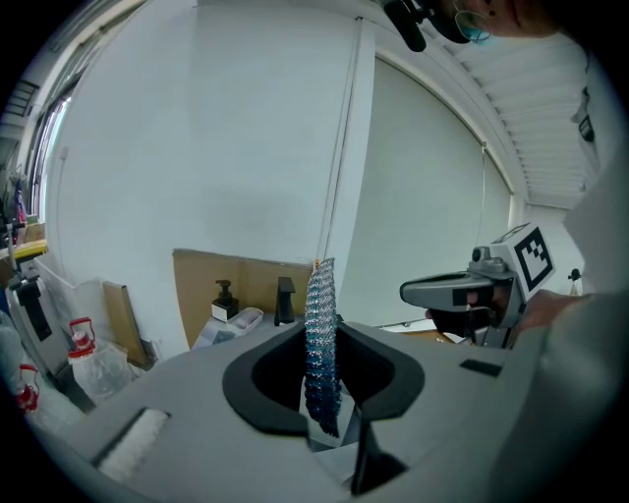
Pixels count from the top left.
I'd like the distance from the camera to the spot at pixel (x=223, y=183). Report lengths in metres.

Looks like 0.475 metres.

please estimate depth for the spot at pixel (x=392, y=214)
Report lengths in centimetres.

Looks like 80.5 centimetres.

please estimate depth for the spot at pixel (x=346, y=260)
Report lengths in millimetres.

About 620 millimetres from the camera.

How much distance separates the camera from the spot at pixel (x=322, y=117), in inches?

Maybe 19.7 inches.

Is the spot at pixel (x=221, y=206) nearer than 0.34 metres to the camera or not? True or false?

false

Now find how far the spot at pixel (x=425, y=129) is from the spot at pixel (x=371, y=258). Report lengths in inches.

It's about 39.6 inches.

